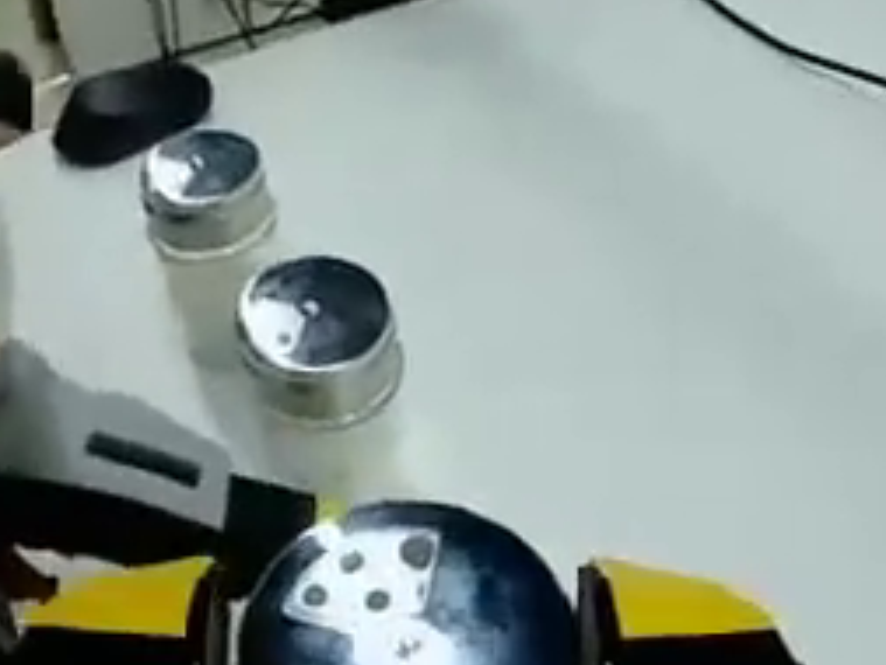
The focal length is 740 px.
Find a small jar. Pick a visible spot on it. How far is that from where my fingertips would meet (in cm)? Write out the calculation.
Where the fingertips would meet: pixel (461, 539), depth ≈ 12.8 cm
Small jar: pixel (204, 187), depth ≈ 24.0 cm
Forward = object depth - fingertip depth = 24.0 - 12.8 = 11.2 cm
Right of the fingertips ≈ -7.7 cm
Down from the fingertips ≈ -7.3 cm
Total distance = √(forward² + right² + down²) = √(11.2² + (-7.7)² + (-7.3)²) = 15.4 cm
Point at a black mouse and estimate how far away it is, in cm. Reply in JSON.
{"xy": [124, 110], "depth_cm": 40.6}
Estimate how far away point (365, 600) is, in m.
0.10
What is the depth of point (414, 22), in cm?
51.7
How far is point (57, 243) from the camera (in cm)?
35.2
